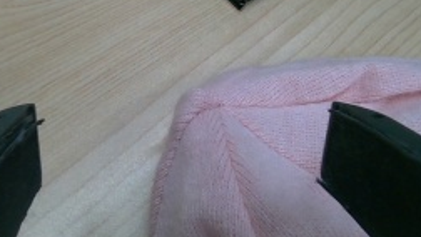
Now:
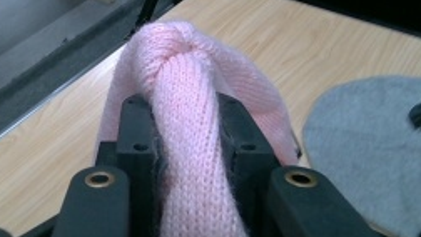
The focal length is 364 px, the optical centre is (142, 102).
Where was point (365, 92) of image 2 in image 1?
out of view
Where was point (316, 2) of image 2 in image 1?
out of view
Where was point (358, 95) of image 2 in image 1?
out of view
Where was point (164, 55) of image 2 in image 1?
moved
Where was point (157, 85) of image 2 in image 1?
moved
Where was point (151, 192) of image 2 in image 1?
on the gripper
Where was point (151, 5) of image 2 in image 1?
out of view
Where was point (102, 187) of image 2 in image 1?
on the gripper
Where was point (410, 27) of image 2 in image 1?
out of view
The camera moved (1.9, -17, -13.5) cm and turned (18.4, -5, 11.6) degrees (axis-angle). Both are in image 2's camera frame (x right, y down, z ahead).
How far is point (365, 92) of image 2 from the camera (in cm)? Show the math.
In image 1: out of view, so can't triangulate
Depth by eye ≈ 47.8 cm
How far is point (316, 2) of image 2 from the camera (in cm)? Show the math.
In image 1: out of view, so can't triangulate
Depth by eye ≈ 150.6 cm
